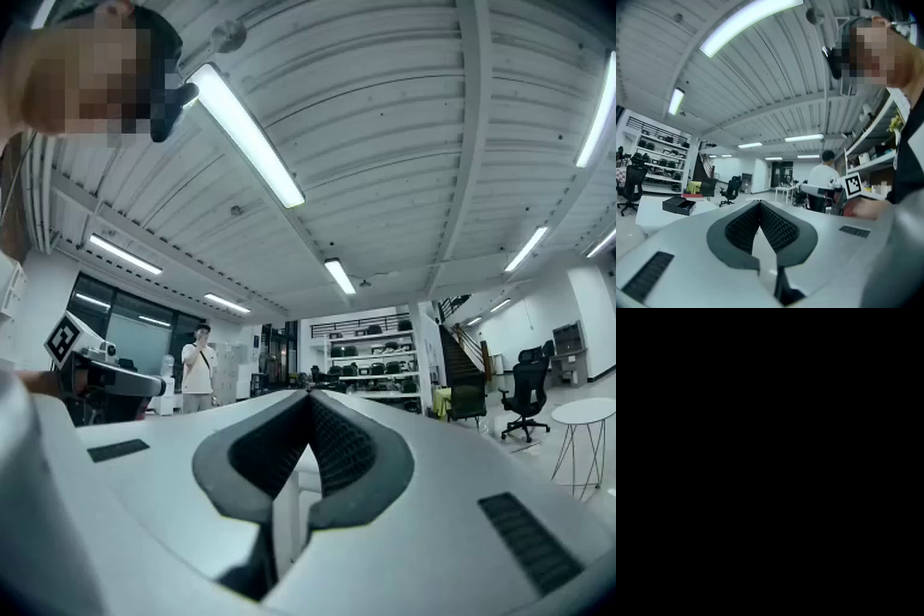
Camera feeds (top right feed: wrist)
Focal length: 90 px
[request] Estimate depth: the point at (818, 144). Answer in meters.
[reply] ~4.419m
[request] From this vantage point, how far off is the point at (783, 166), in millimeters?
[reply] ~6676mm
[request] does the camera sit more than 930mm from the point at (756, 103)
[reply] Yes
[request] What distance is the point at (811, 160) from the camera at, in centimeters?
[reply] ~632.2cm
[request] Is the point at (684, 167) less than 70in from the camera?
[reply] No
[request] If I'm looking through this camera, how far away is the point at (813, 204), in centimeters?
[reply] ~29.3cm
